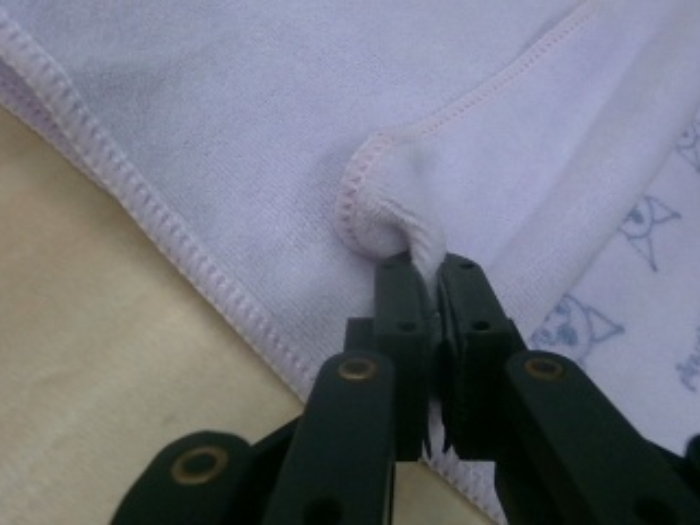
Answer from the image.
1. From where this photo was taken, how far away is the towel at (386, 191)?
Depth: 0.110m.
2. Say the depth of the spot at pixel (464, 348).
Roughly 0.076m.
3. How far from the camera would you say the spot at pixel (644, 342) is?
Close to 0.150m.
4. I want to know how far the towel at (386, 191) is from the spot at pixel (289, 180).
About 0.024m, straight-line.
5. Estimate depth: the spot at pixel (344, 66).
That's 0.148m.
